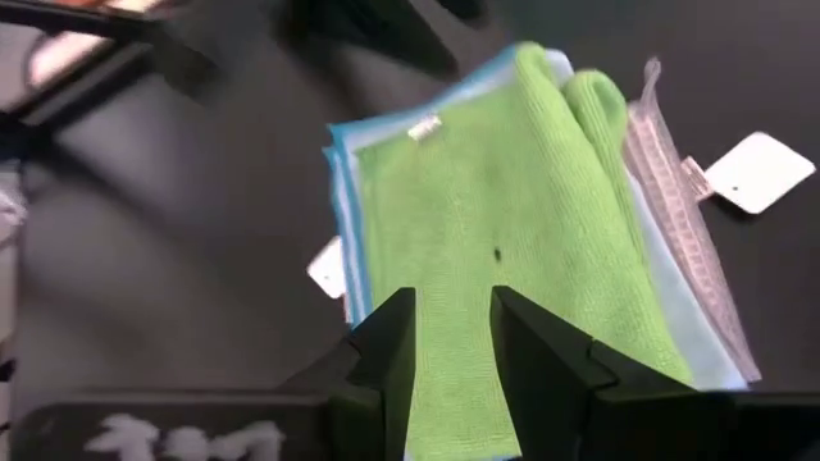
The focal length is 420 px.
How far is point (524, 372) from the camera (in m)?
0.08
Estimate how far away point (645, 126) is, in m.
0.26
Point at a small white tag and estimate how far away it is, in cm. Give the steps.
Position in the image: (426, 127)
Edge pixels: (411, 137), (438, 118)
Size in pixels = sqrt((438 - 411)^2 + (137 - 118)^2) = 33 px
Actual size ≈ 2.0 cm
Depth = focal length * actual size / size in pixels = 420 * 2.0 / 33 = 25.5 cm
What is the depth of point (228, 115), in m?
0.41
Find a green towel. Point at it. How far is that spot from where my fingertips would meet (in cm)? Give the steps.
Where the fingertips would meet: pixel (452, 303), depth ≈ 10.9 cm
Green towel: pixel (496, 200), depth ≈ 23.3 cm
Ahead = object depth - fingertip depth = 23.3 - 10.9 = 12.4 cm
Right of the fingertips ≈ 3.7 cm
Down from the fingertips ≈ -3.7 cm
Total distance = sqrt(ahead^2 + right^2 + down^2) = sqrt(12.4^2 + 3.7^2 + (-3.7)^2) = 13.5 cm
